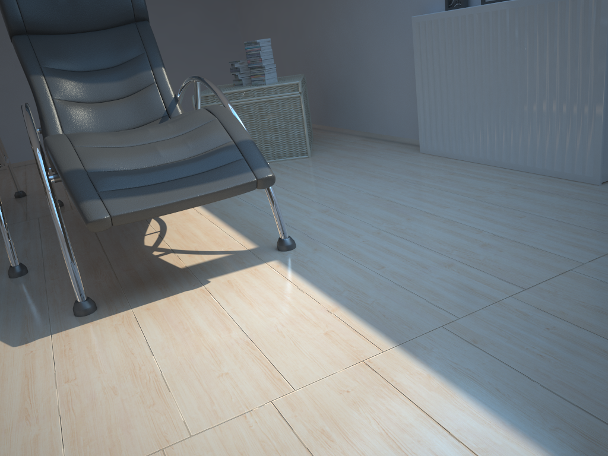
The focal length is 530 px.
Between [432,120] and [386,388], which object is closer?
[386,388]

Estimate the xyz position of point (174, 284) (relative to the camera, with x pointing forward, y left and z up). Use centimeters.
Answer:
(189, 47, -20)

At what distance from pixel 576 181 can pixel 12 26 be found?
9.33ft

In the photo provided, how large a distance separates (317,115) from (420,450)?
388cm

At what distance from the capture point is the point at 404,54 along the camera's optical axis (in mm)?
3360

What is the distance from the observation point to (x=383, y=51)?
3548 millimetres

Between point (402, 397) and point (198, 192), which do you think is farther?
point (198, 192)

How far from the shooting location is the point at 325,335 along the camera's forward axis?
4.69 ft

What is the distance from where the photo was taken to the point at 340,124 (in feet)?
14.1

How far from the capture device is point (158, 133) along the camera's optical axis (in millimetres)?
2009

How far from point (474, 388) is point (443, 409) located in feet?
0.33

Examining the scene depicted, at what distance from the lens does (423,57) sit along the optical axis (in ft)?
9.94

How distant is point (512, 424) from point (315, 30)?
150 inches

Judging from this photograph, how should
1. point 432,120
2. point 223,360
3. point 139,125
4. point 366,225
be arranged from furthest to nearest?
point 432,120 > point 139,125 > point 366,225 > point 223,360

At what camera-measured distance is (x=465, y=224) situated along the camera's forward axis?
6.75 ft

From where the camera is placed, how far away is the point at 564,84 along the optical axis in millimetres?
2280

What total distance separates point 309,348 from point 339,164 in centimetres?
205

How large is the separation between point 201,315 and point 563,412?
1027 millimetres

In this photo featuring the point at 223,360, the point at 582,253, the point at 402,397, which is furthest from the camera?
the point at 582,253

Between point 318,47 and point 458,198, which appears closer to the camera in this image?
point 458,198

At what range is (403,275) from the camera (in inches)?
67.4

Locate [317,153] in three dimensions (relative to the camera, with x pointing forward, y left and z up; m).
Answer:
(3.70, -0.09, 0.52)

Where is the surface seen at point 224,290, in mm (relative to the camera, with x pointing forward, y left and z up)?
(1790, 272, -211)
